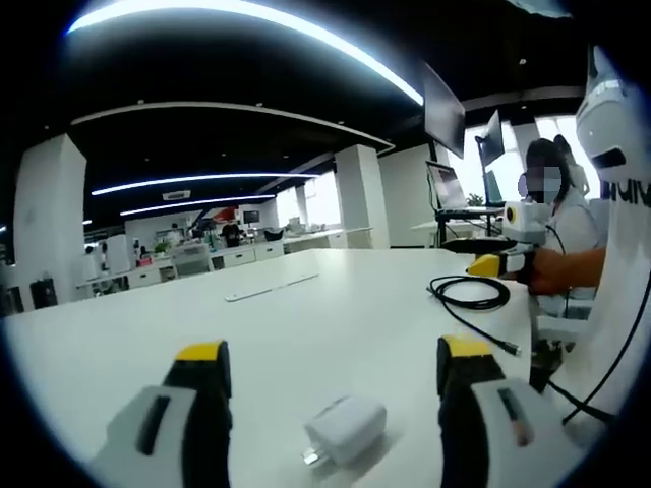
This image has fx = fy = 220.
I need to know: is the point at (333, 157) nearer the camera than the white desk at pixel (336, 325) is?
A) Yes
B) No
B) No
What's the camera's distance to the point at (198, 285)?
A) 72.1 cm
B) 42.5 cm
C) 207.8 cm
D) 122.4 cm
A) 72.1 cm
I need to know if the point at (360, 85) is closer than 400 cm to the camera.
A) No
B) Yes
B) Yes
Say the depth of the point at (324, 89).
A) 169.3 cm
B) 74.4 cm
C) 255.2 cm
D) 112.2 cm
C) 255.2 cm
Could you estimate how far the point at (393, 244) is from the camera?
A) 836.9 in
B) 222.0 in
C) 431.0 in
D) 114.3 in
B) 222.0 in
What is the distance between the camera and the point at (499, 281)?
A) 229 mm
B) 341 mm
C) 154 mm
B) 341 mm
